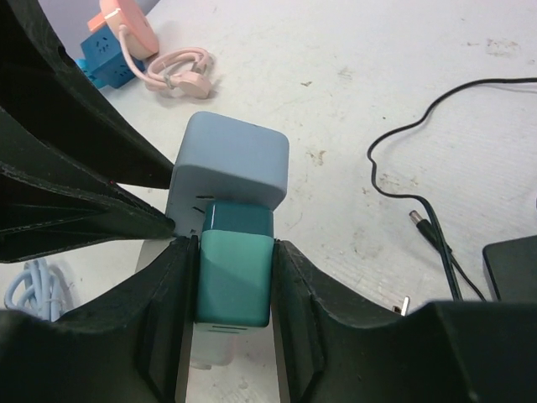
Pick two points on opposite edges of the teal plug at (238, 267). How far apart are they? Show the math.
Actual size ≈ 2.4 cm
Edges: (201, 265), (270, 270)
Size in the image = sqrt((270 - 201)^2 + (270 - 265)^2) = 69 px
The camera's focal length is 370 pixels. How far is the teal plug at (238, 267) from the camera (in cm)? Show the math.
Distance = focal length * actual size / size in the image = 370 * 2.4 / 69 = 12.9 cm
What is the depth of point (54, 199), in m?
0.145
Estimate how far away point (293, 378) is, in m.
0.092
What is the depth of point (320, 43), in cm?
38.7
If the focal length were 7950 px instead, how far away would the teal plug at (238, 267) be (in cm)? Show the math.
Distance = focal length * actual size / size in the image = 7950 * 2.4 / 69 = 276.5 cm
